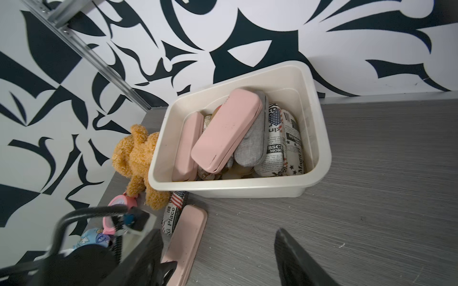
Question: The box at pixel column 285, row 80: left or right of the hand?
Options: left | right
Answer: right

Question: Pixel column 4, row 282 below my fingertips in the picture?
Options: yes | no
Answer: yes

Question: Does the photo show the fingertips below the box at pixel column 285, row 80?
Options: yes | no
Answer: yes

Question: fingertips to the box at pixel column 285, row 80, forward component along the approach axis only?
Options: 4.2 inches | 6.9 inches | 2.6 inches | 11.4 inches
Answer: 11.4 inches

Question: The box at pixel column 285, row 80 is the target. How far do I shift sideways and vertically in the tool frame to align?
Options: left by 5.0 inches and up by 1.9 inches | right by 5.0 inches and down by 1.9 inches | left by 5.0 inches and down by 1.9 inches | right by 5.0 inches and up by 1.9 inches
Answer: right by 5.0 inches and up by 1.9 inches

